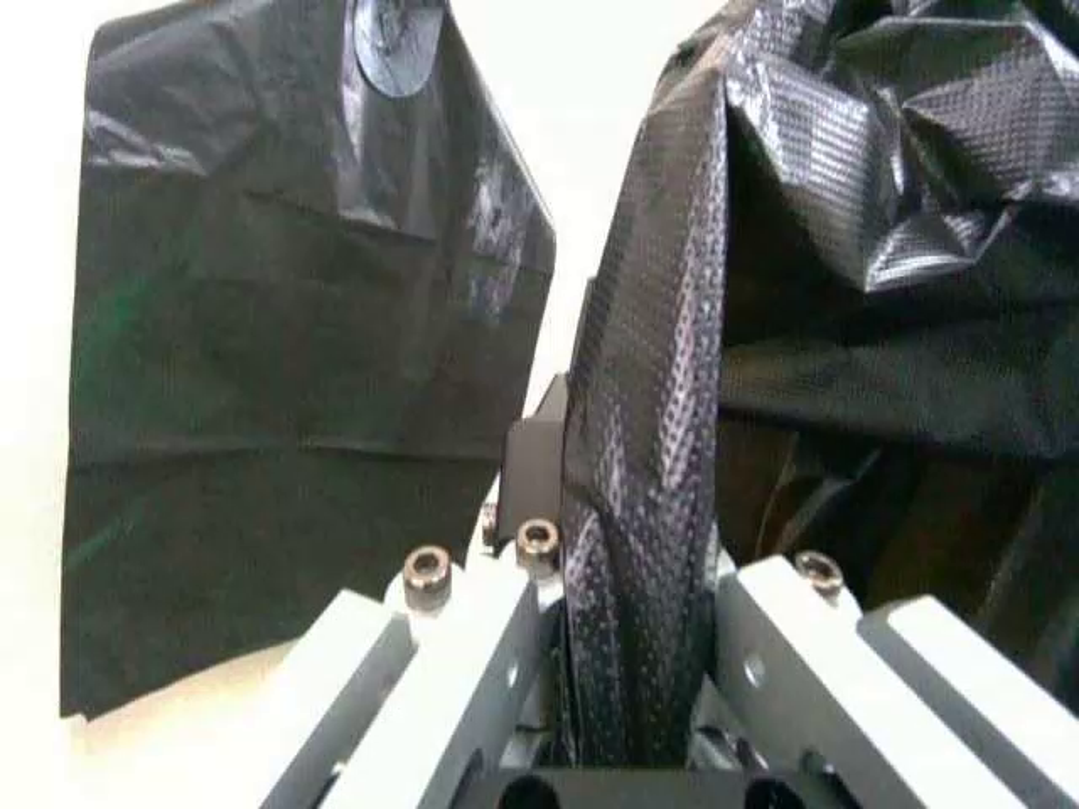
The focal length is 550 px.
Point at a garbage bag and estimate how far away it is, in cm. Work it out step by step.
Position in the image: (316, 236)
Edge pixels: (72, 349), (529, 369)
Size in the image = sqrt((529 - 72)**2 + (369 - 349)**2) = 457 px
Physical size ~ 30.0 cm
Distance = focal length * physical size / size in the image = 550 * 30.0 / 457 = 36.1 cm
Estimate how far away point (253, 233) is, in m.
0.312
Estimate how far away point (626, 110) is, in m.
0.522
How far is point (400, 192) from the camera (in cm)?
36.9
